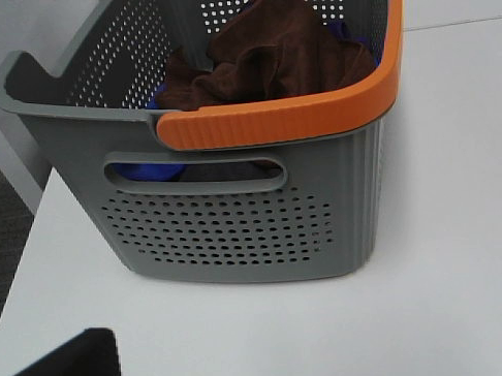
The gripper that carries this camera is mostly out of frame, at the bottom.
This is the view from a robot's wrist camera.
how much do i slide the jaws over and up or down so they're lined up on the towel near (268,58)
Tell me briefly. Approximately 4.4 centimeters to the left and 4.8 centimeters up.
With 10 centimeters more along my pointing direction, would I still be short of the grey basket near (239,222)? yes
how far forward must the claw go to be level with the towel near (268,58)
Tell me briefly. Roughly 43.1 centimeters.
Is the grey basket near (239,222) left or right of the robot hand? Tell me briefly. left
